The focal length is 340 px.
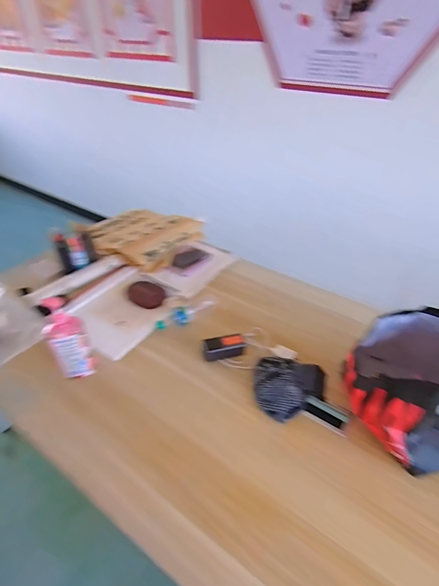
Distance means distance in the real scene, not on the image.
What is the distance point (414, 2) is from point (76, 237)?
58.48 inches

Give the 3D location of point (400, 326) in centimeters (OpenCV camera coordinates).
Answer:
(48.1, 9.0, 89.8)

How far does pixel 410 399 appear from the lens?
2.353 feet

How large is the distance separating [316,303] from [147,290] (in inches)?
23.34

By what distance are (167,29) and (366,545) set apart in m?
2.233

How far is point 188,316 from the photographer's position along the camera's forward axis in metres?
1.123

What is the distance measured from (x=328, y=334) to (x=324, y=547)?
53.1 centimetres

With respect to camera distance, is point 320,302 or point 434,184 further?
point 434,184

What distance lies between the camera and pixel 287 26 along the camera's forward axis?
1443mm

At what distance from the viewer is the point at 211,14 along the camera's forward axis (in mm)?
1605

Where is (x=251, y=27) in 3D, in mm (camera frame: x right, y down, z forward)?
(146, -1208, 1539)

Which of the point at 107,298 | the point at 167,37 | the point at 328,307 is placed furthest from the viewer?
the point at 167,37

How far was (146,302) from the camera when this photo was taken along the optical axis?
1.203m

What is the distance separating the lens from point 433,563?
685 mm

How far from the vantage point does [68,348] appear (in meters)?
0.889

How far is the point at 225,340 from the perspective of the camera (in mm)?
1007

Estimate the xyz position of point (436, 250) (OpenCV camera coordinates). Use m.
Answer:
(1.187, -0.235, 1.850)

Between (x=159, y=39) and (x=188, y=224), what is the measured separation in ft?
3.569

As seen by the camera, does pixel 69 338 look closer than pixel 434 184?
Yes

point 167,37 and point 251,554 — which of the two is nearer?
point 251,554

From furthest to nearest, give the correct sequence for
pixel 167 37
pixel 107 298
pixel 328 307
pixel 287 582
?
pixel 167 37 > pixel 107 298 > pixel 328 307 > pixel 287 582

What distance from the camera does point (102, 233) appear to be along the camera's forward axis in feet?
4.927

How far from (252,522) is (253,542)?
39 mm
